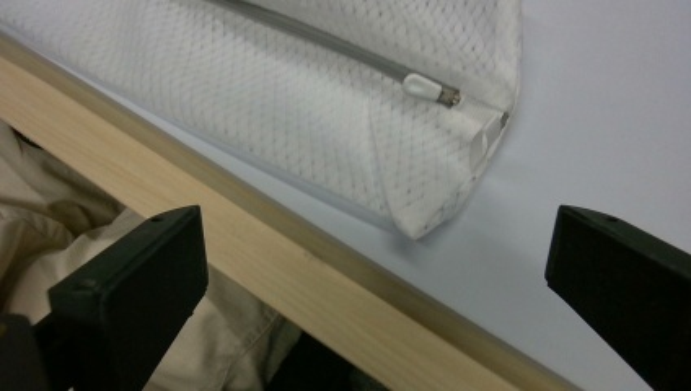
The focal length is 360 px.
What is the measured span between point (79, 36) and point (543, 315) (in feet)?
1.026

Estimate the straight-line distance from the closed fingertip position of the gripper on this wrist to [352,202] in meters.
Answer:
0.070

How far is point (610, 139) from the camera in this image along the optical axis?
19.3cm

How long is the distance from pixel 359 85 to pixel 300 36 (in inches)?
1.91

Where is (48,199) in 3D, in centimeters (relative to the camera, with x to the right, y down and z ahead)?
(-23.0, 0.4, 27.2)

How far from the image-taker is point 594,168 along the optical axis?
0.187m

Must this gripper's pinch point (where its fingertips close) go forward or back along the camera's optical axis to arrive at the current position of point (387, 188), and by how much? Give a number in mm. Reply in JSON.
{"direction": "forward", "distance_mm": 70}

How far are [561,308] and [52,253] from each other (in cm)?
31.3

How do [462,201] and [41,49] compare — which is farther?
[41,49]

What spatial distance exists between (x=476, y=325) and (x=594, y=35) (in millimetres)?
193

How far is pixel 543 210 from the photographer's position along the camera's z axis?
17.8 cm

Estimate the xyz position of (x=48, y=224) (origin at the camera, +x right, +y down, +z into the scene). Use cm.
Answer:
(-22.4, 2.2, 26.5)

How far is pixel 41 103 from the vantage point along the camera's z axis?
0.229 meters

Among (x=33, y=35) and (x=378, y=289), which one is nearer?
(x=378, y=289)

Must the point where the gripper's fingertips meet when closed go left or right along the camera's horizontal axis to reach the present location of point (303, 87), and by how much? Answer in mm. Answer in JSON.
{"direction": "left", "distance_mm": 33}

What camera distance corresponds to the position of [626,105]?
7.87 inches

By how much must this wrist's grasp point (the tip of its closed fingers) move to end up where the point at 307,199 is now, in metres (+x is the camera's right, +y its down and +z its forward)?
(-0.028, -0.004, 0.069)

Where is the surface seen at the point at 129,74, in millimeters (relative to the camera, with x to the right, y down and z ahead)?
(-131, -74, 214)

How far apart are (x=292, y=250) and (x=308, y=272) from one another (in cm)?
1.5

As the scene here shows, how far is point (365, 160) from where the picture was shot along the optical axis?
0.616 ft

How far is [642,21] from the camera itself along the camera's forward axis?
8.64 inches

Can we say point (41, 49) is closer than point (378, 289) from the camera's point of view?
No

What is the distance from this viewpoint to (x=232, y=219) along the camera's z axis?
0.197m

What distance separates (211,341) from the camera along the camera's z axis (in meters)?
0.220

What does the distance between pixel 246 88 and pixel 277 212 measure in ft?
0.252
